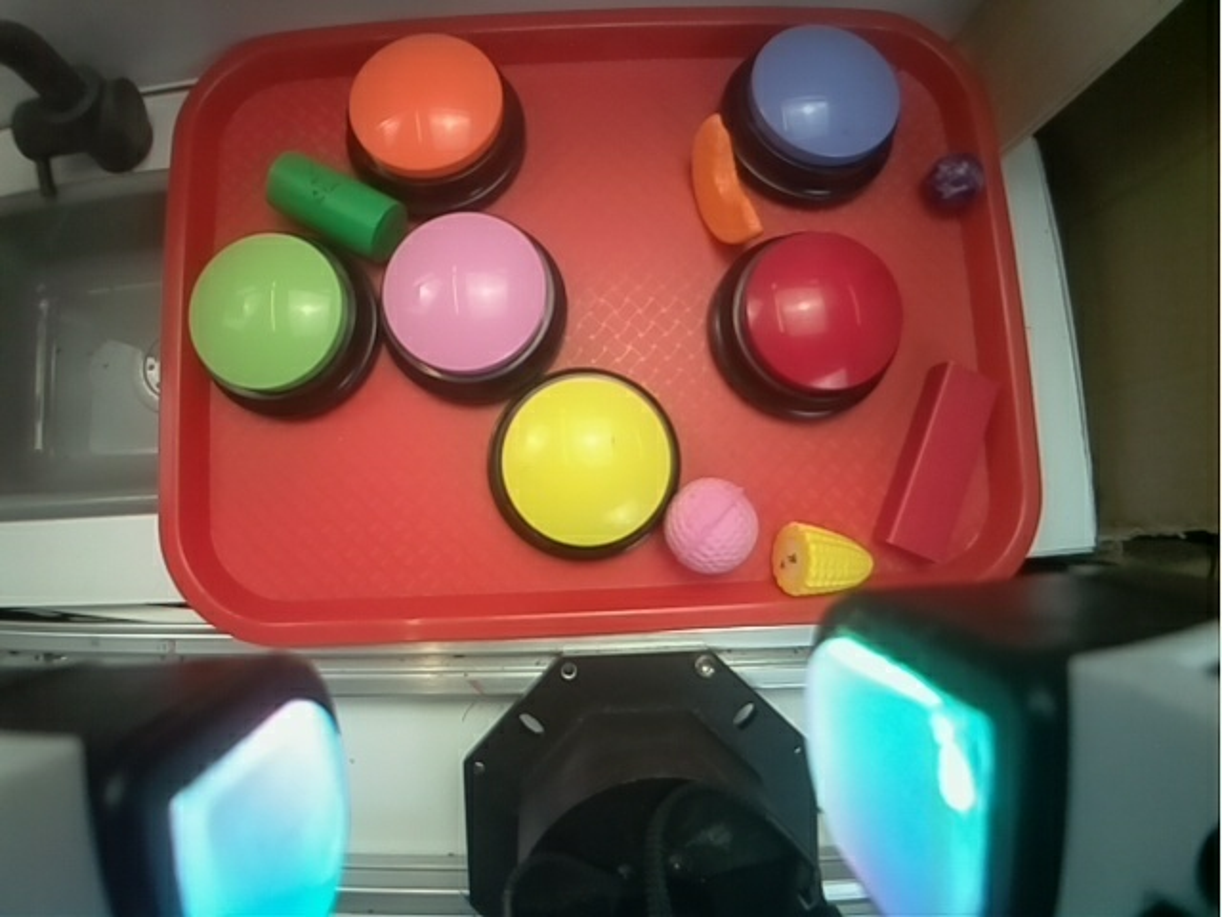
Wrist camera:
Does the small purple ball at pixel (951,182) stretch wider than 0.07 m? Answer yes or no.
no
